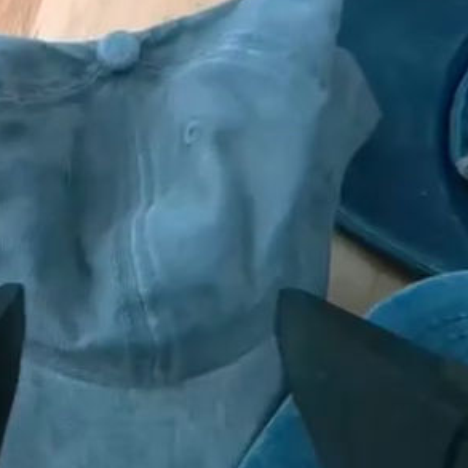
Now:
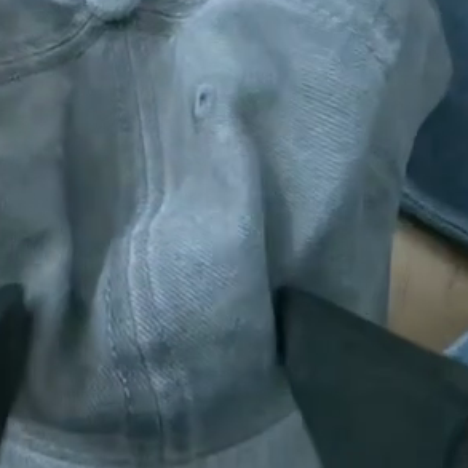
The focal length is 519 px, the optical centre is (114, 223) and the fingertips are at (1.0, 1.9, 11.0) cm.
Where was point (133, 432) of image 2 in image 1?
[132, 357]
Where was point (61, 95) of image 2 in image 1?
[75, 123]
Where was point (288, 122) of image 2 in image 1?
[252, 147]
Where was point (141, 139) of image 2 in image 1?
[135, 158]
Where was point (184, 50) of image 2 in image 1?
[174, 95]
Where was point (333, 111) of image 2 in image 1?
[284, 139]
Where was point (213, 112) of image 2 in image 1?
[198, 141]
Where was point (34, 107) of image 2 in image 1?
[54, 131]
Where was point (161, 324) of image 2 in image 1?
[156, 280]
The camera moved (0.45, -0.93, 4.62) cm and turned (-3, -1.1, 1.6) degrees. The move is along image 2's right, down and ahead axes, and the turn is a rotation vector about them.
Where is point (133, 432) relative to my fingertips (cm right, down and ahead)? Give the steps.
Match in image 1: (132, 357)
Lens distortion: small
Corrected for the turn = (132, 357) rotated by (3, 1.1, -1.6) degrees = (145, 328)
Disparity in y = 328 − 432 = -104 px
Pixels from centre = 328 − 223 = 105 px
Depth = (focal length × move down − pixels from centre × move ahead) ÷ disparity = (519 × (-0.93) − 105 × 4.62) ÷ (-104) = (-482.67 − 485.1) ÷ (-104) = -967.77 ÷ (-104) = 9.3 cm
Right of the camera = (x − centre x) × depth ÷ focal length = (133 − 114) × 9.3 ÷ 519 = 0.3 cm
Down from the camera = (y − centre y) × depth ÷ focal length = (432 − 223) × 9.3 ÷ 519 = 3.7 cm
From the fingertips = (right, down, depth) − fingertips = (0.3, 3.7, 9.3) − (1.0, 1.9, 11.0) = (-0.7, 1.8, -1.7) cm
Would closing now pinch that exact spot? maybe
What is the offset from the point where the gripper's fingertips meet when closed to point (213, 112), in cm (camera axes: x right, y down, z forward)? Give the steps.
Match in image 1: (198, 141)
Lens distortion: too large to triangulate
Estimated depth ≈ 10.7 cm
Right of the camera = (x − centre x) × depth ÷ focal length = (213 − 114) × 10.7 ÷ 519 = 2.0 cm
Down from the camera = (y − centre y) × depth ÷ focal length = (112 − 223) × 10.7 ÷ 519 = -2.3 cm
From the fingertips = (right, down, depth) − fingertips = (2.0, -2.3, 10.7) − (1.0, 1.9, 11.0) = (1.0, -4.2, -0.3) cm
Would closing now pinch that exact spot? no
